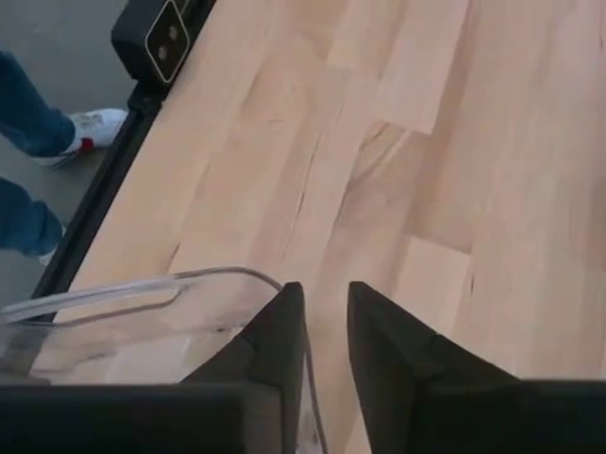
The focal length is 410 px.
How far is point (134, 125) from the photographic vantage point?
0.978ft

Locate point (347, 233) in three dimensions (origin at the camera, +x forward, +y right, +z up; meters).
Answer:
(0.278, 0.030, -0.005)

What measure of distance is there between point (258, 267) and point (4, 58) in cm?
95.7

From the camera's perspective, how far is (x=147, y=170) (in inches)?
11.36

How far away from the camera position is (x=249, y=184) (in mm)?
287

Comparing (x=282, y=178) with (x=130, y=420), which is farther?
(x=282, y=178)

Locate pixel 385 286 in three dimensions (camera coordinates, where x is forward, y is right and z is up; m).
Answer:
(0.268, 0.054, -0.039)

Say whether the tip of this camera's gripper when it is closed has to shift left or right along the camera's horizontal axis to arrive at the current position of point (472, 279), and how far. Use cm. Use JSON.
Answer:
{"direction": "right", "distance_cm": 10.4}

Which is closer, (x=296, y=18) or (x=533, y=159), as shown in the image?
(x=533, y=159)

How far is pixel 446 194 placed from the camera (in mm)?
288

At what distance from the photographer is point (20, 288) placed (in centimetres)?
106.3

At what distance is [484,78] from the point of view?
317 mm

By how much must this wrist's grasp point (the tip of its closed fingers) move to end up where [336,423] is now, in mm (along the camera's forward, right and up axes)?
(133, 13, -98)

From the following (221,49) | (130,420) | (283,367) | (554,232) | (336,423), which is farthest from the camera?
(221,49)

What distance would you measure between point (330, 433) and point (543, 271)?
0.173 meters

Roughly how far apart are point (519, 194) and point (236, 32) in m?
0.247

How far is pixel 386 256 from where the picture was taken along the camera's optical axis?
27.4cm

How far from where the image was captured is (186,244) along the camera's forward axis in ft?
0.896

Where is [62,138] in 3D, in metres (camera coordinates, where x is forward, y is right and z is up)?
(1.094, -0.660, 0.244)

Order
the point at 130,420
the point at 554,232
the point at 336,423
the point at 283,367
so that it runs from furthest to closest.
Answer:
the point at 554,232 > the point at 336,423 > the point at 283,367 > the point at 130,420

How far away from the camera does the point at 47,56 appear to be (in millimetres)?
1300

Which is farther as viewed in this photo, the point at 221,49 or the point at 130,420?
the point at 221,49

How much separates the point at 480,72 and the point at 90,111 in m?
1.232

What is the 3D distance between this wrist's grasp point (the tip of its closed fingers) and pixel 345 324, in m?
0.158

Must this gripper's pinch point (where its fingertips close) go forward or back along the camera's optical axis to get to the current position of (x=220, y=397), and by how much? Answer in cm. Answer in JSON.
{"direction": "back", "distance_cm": 7.5}

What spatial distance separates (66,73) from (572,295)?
4.847 feet

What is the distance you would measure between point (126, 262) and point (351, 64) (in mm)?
222
